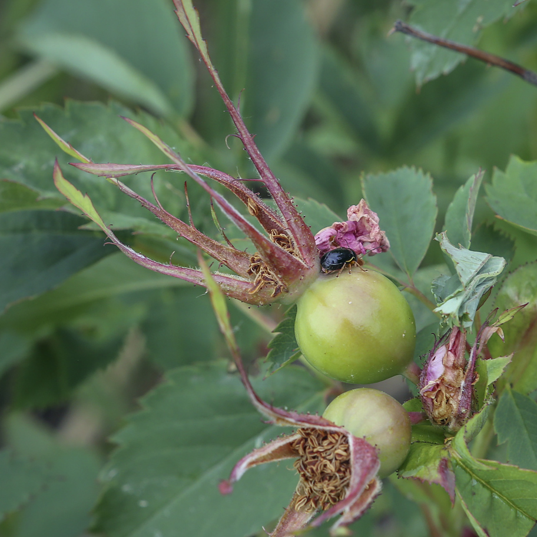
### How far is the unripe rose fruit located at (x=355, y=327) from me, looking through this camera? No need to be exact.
Around 102 mm

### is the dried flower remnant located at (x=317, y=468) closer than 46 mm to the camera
No

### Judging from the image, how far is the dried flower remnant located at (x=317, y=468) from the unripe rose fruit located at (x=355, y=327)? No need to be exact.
Around 14 mm

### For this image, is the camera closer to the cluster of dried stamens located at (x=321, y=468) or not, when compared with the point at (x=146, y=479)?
Yes

